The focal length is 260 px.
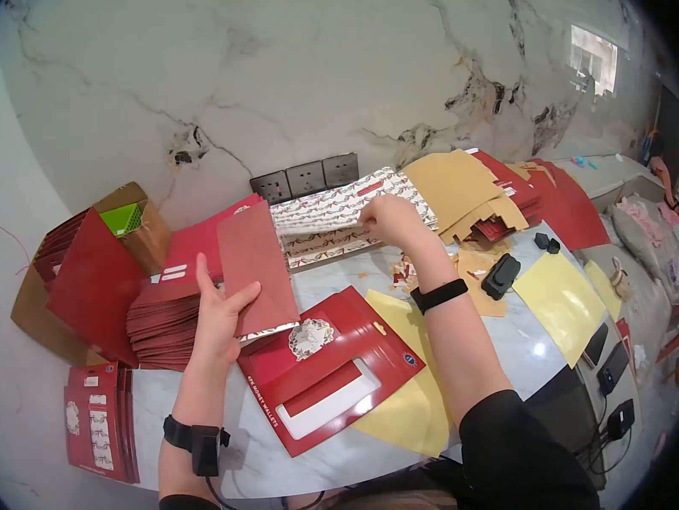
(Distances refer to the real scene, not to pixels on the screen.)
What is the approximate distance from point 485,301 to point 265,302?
14.51 inches

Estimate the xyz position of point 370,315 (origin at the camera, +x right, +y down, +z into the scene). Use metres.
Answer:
(0.052, 0.099, 0.418)

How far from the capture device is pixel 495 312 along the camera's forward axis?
39.6 centimetres

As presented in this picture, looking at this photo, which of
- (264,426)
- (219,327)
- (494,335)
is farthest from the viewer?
(494,335)

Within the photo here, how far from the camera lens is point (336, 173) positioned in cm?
60.4

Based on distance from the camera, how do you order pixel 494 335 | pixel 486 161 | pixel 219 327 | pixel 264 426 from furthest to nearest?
pixel 486 161 → pixel 494 335 → pixel 264 426 → pixel 219 327

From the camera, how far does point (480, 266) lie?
1.509 feet

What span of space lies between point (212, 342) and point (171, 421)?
12.4cm

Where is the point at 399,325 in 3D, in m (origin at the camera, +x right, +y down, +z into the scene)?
(0.099, 0.113, 0.405)

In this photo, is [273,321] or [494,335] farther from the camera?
[494,335]

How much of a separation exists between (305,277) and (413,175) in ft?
1.20

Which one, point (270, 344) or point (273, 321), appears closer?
point (273, 321)

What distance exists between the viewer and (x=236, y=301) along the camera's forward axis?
1.002 feet

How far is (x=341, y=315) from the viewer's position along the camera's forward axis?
16.24 inches

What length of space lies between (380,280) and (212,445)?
37.5 cm

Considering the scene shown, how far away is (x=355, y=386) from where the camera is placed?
346 millimetres

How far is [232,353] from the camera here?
292 millimetres

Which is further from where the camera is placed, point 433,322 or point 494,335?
point 494,335

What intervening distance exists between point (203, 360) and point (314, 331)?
0.584 feet

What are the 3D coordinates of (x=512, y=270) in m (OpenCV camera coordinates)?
(0.338, 0.031, 0.427)

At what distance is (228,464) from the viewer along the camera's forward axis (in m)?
0.27

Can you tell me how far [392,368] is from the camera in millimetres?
355

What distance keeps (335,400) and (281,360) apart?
0.331 ft
